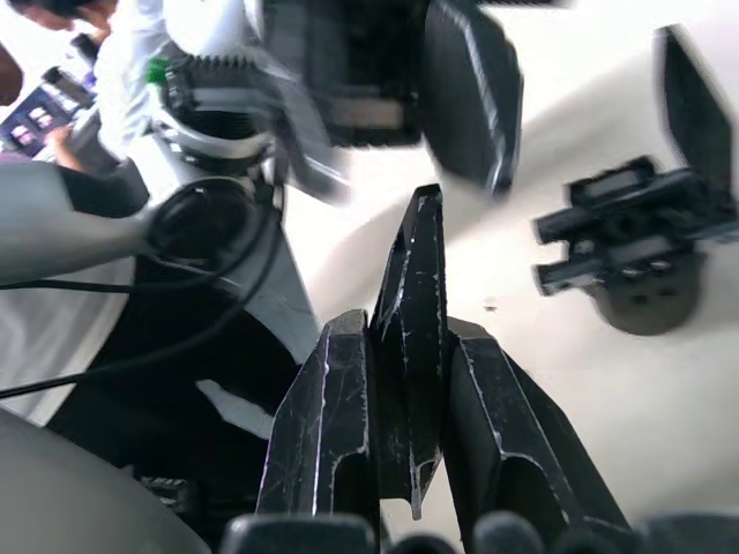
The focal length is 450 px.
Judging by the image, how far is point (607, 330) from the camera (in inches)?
8.68

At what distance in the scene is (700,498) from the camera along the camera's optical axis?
0.567 ft

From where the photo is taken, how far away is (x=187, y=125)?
23.3 centimetres

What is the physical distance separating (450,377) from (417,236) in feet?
0.082

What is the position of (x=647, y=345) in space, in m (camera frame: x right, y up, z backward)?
(0.130, -0.031, -0.206)

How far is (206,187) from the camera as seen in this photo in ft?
0.855

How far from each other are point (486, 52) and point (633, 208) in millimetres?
122

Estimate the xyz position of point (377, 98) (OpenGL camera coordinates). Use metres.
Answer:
(0.002, 0.044, -0.111)

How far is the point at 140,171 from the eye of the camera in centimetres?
26.3

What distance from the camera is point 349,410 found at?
2.39 inches

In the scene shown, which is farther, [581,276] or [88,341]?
[88,341]

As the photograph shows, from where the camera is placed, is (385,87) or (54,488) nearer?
(385,87)

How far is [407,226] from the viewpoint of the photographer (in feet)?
0.279

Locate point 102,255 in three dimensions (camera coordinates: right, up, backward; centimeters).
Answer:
(-15.6, 1.3, -26.4)

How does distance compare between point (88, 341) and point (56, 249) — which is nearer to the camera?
point (56, 249)

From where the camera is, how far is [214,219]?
0.904 ft

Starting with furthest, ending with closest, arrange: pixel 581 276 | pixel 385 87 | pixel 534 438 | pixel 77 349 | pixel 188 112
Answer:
pixel 77 349, pixel 188 112, pixel 581 276, pixel 385 87, pixel 534 438

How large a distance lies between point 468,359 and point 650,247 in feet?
0.423

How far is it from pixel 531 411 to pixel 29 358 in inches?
30.89

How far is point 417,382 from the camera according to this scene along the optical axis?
0.074m

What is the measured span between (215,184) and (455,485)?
234mm

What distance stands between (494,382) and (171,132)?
23.2cm

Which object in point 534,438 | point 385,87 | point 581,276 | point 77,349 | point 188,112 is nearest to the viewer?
point 534,438
